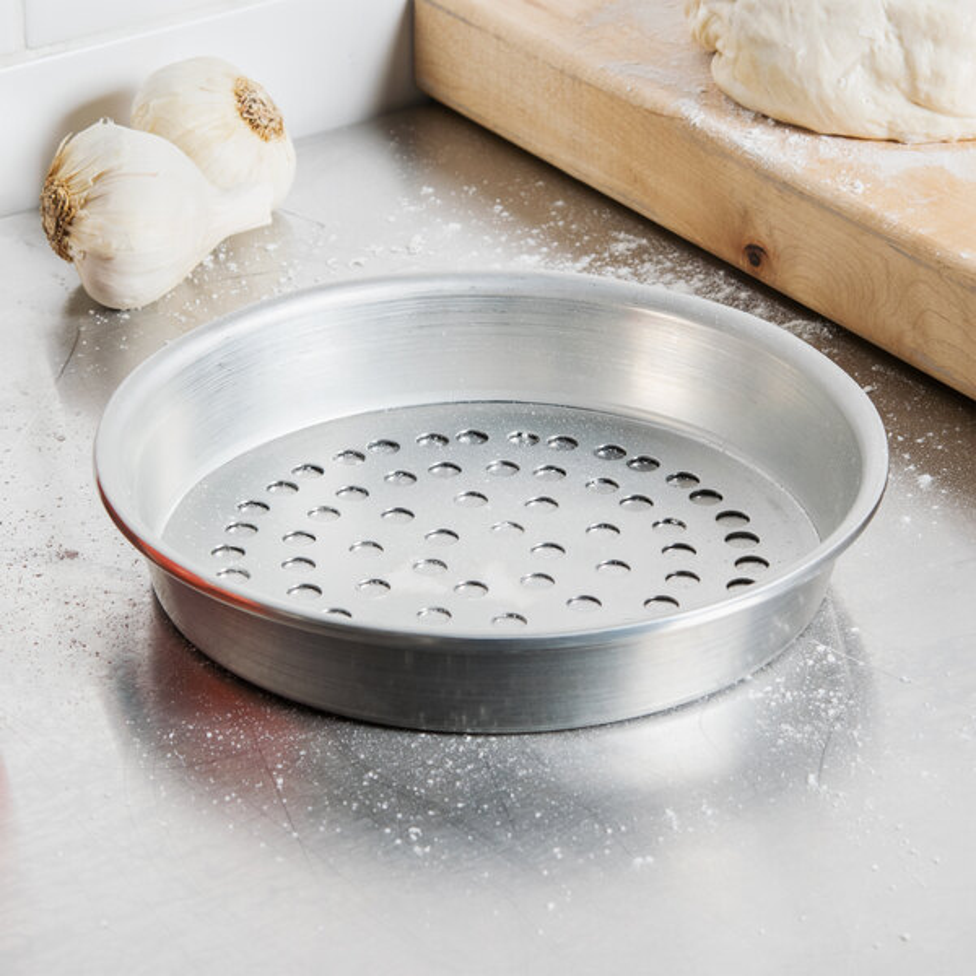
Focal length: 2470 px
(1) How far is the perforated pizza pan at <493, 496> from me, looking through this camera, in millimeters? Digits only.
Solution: 639
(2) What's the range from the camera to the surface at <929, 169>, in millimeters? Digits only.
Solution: 740
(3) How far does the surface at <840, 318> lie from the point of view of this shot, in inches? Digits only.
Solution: 28.5
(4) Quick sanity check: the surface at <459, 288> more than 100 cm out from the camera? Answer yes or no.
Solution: No
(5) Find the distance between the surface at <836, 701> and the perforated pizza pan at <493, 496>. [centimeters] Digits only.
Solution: 11.2
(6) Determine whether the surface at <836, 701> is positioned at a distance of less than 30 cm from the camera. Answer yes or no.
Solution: No
